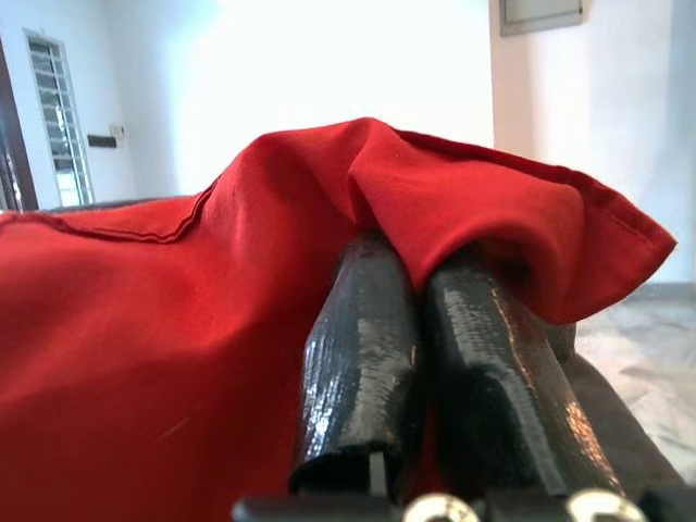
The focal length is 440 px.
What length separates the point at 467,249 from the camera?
0.067 m

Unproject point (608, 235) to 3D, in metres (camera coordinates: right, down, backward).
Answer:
(0.052, -0.004, -0.087)

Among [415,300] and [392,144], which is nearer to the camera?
[415,300]

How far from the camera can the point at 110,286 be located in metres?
0.097

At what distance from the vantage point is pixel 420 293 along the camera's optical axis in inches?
2.54

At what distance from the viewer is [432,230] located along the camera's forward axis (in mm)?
69

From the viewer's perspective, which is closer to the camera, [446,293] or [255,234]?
[446,293]

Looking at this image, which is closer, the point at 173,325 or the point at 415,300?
the point at 415,300

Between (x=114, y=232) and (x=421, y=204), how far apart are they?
0.084 metres

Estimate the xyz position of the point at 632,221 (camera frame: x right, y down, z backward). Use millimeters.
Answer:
(56, -6, -85)

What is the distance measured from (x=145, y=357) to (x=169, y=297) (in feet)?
0.059

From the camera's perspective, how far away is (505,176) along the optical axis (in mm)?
82

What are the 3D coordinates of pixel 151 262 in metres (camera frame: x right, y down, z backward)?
(-0.046, 0.002, -0.105)

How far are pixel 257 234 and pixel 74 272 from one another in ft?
0.136

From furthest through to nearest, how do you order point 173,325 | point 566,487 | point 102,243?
point 102,243, point 173,325, point 566,487

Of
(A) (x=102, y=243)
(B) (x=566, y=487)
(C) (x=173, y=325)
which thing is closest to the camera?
(B) (x=566, y=487)

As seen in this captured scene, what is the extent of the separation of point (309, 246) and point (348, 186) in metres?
0.016

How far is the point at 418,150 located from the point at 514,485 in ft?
0.216

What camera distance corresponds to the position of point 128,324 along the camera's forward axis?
88 mm

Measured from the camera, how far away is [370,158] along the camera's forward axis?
0.293 feet

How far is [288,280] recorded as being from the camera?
93 mm

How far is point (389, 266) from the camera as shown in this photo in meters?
0.065
